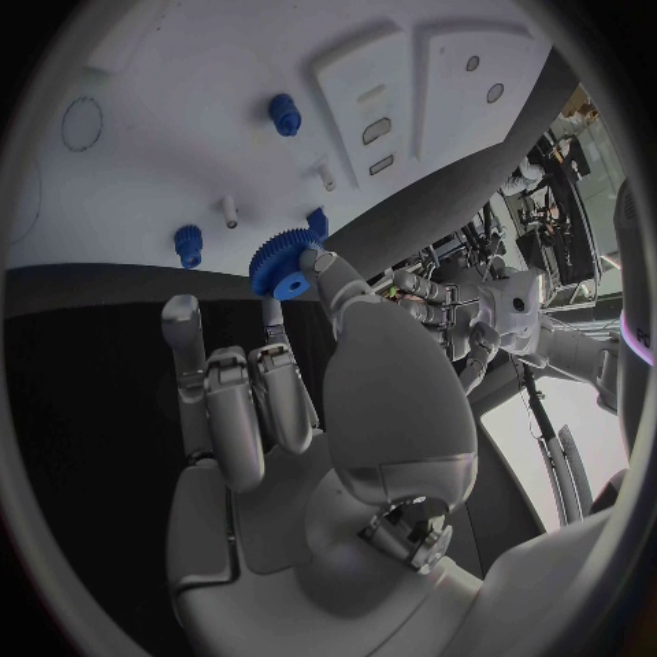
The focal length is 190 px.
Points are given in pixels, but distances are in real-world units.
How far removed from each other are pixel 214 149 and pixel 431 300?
0.924ft

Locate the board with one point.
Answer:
(152,81)

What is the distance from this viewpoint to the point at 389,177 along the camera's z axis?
16.2 cm

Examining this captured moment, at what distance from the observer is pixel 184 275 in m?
0.159

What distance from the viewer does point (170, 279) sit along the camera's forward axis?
0.149 metres

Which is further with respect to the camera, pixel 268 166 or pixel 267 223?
pixel 267 223

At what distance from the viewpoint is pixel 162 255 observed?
115mm

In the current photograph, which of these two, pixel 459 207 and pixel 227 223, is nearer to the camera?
pixel 227 223

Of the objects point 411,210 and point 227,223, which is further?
point 411,210

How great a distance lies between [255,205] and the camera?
13.3 cm

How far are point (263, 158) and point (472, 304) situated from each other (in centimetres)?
30.6

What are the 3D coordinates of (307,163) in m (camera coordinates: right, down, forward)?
(-0.012, -0.099, 0.118)

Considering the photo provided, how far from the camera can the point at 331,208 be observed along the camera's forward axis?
18.6 centimetres

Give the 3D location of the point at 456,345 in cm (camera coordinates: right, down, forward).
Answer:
(21.0, 2.3, 24.5)

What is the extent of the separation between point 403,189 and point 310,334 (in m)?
0.860

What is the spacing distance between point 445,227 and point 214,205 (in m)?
0.570

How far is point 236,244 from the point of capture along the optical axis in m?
0.163

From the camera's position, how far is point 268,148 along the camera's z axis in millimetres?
93
